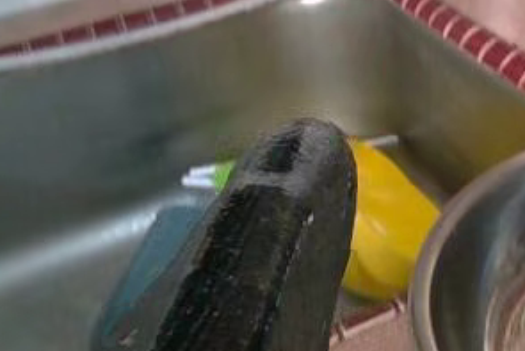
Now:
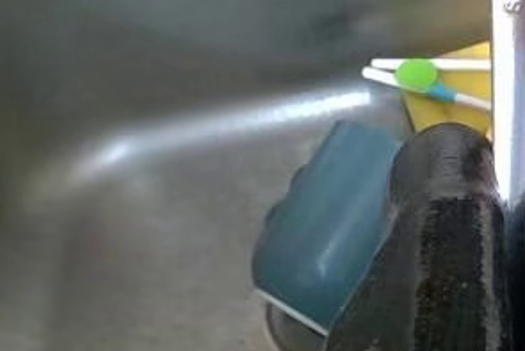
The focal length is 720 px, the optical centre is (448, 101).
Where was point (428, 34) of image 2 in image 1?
[239, 141]
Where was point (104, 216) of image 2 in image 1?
out of view
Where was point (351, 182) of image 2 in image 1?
[176, 257]
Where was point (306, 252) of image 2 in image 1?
hidden
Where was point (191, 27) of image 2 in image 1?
[12, 165]
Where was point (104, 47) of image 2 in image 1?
out of view
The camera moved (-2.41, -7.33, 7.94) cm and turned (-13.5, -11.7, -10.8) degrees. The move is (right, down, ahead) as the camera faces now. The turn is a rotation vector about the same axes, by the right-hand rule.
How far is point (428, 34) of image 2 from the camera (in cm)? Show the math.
Same point in image 1: (239, 141)
Lens distortion: small
Corrected for the turn = (239, 141) rotated by (13.5, 11.7, 10.8) degrees = (401, -54)
Disparity in y = -54 - 34 = -88 px
Pixels from centre = -54 - 101 = -155 px
Depth = (focal length * move down - pixels from centre * move ahead) / disparity = (720 * (-7.33) - (-155) * 7.94) / (-88) = (-5277.6 - (-1230.7)) / (-88) = -4046.9 / (-88) = 46.0 cm
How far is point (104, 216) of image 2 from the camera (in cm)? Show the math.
Same point in image 1: out of view, so can't triangulate
Estimated depth ~ 42.8 cm
